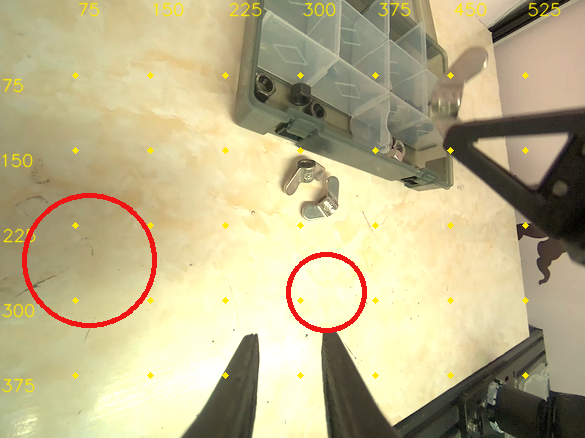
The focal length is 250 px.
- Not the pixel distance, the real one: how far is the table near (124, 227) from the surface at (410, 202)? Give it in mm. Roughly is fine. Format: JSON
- {"value_mm": 350}
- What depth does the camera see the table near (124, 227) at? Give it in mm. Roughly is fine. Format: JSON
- {"value_mm": 167}
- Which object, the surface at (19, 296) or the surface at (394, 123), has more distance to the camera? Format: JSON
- {"value": "surface at (394, 123)"}
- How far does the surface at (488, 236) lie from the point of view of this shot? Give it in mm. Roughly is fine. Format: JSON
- {"value_mm": 503}
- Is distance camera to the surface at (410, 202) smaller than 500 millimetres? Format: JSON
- {"value": true}
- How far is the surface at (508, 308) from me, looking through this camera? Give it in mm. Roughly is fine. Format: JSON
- {"value_mm": 521}
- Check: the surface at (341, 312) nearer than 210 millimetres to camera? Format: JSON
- {"value": false}
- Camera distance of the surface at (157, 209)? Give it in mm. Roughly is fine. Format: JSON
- {"value_mm": 179}
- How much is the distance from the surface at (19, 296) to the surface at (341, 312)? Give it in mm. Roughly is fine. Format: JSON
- {"value_mm": 254}
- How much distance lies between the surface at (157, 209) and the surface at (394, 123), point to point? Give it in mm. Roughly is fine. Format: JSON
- {"value_mm": 283}
